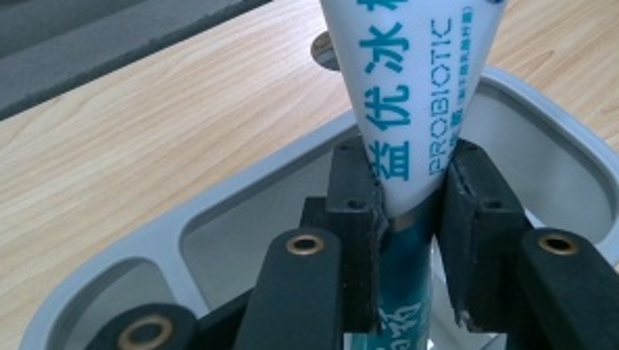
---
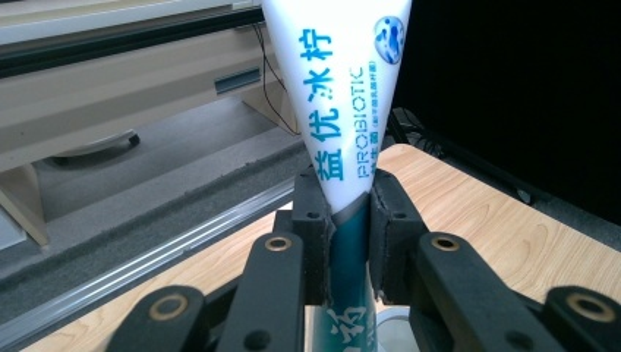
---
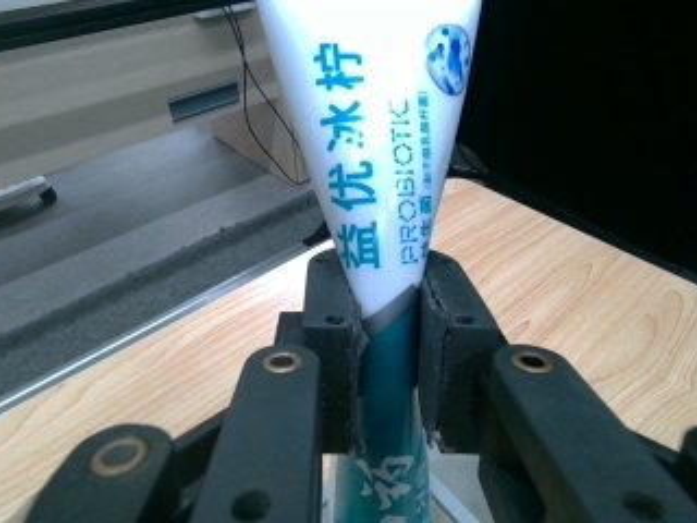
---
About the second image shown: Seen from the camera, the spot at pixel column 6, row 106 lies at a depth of 0.927 metres.
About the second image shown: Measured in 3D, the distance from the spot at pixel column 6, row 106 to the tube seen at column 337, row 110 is 1.248 metres.
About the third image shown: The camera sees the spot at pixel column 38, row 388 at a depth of 1.013 metres.
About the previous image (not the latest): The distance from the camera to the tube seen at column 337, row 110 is 0.083 metres.
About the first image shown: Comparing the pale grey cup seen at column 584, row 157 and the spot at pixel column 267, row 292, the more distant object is the pale grey cup seen at column 584, row 157.
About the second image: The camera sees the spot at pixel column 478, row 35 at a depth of 1.063 metres.
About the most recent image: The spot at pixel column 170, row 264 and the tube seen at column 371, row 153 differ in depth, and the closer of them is the tube seen at column 371, row 153.
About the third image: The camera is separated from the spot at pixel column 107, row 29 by 0.784 metres.
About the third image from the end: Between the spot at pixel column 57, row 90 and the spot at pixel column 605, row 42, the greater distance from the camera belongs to the spot at pixel column 57, row 90.
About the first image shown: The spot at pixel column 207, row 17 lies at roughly 1.333 metres from the camera.
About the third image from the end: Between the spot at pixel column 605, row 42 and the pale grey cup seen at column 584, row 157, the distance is 0.241 metres.
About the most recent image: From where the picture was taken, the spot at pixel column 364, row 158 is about 0.082 metres away.
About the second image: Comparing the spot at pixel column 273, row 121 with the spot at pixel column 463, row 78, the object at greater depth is the spot at pixel column 273, row 121.
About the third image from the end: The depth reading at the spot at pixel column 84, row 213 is 0.263 metres.
